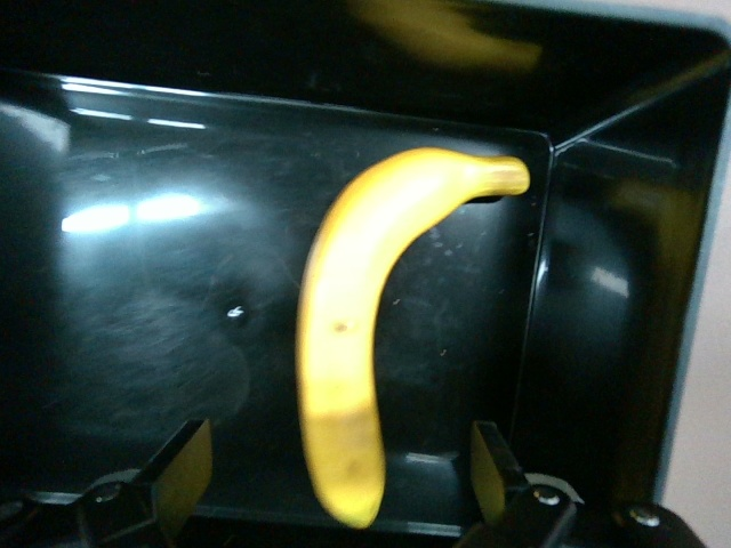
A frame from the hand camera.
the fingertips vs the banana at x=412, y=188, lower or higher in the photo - lower
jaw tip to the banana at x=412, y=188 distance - 10.7 cm
